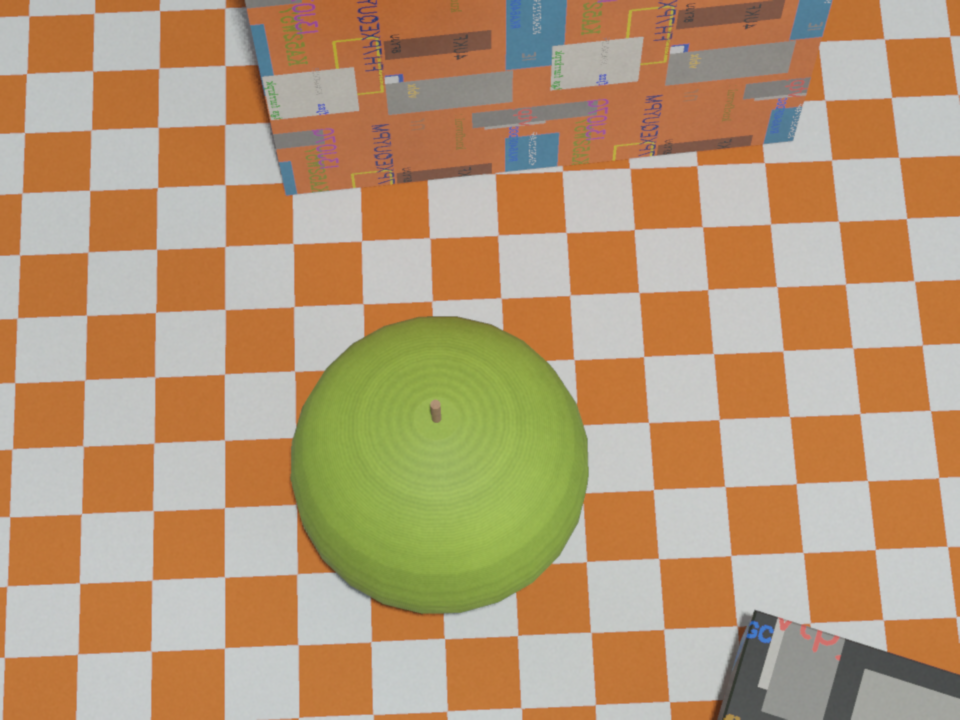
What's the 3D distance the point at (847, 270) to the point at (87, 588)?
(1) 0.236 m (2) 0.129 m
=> 1
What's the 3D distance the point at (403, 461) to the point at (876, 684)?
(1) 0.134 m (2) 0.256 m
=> 1
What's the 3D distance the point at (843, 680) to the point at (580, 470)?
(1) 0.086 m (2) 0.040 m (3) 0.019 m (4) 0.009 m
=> 1
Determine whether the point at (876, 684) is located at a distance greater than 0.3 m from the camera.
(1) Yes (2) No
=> 1
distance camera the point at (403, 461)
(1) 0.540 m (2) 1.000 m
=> 1
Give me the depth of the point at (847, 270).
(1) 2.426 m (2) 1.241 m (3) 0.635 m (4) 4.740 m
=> 3
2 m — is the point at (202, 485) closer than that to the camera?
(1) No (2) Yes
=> 2
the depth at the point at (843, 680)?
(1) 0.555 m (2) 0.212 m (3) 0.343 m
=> 1
